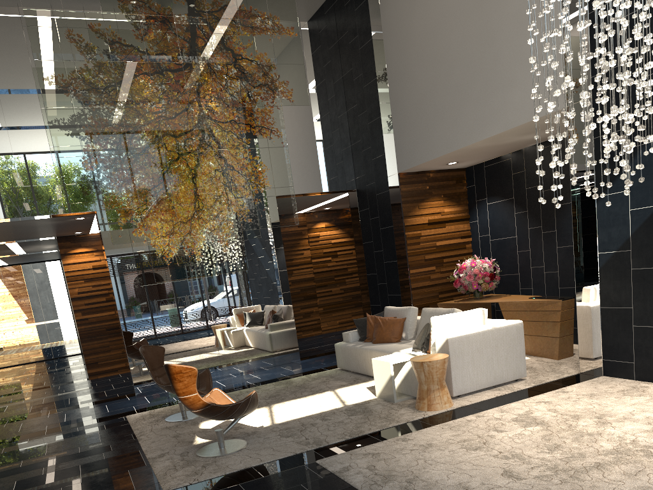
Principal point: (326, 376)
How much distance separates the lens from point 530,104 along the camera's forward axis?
601 centimetres

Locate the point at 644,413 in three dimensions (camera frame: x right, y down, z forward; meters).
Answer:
(2.64, 0.30, 4.57)

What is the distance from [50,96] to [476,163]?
6.06 meters

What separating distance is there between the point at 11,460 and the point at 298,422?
3137mm

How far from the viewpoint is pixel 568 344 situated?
6958 millimetres

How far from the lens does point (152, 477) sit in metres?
4.74

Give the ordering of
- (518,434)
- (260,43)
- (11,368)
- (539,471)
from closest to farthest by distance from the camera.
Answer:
1. (539,471)
2. (518,434)
3. (260,43)
4. (11,368)

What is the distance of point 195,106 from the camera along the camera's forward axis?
7.55m

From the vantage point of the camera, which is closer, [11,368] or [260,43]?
[260,43]

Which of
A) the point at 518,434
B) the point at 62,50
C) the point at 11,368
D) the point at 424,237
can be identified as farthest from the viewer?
the point at 11,368

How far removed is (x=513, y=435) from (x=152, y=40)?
22.2 ft

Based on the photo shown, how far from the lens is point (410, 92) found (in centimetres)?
782

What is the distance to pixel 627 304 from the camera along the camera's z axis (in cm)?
547

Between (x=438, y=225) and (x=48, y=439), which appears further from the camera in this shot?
(x=438, y=225)

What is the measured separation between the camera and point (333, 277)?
12935 millimetres

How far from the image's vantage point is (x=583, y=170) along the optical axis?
18.4ft

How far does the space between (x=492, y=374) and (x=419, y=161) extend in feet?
12.2

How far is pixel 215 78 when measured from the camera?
762 centimetres

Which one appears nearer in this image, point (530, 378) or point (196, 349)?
point (530, 378)

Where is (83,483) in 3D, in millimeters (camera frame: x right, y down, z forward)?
(-2138, 938, 4833)

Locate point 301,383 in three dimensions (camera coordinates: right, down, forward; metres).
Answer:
(-0.35, 0.08, 7.73)

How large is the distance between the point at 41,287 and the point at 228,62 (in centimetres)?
1085

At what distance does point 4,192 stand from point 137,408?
345cm
